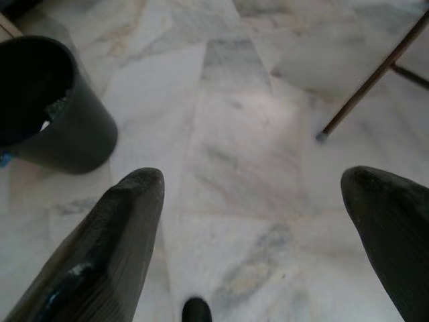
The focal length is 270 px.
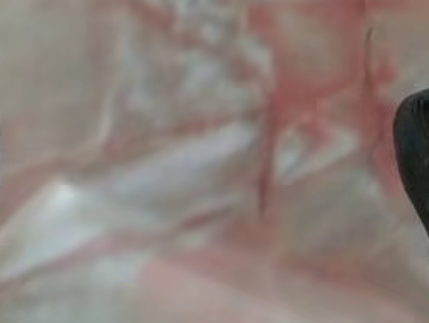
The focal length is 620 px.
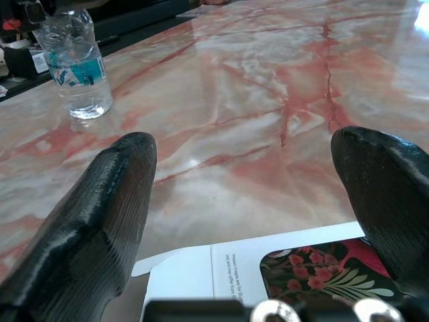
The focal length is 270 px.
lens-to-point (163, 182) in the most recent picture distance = 0.199 m
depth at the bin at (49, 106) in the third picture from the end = 0.820 m
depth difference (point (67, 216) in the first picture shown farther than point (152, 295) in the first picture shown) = 0.125 m
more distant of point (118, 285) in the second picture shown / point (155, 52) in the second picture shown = Point (155, 52) in the second picture shown
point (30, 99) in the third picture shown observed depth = 0.376 m
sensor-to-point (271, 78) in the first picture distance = 0.837 m
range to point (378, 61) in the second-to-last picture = 0.288 m
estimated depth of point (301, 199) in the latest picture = 0.169 m
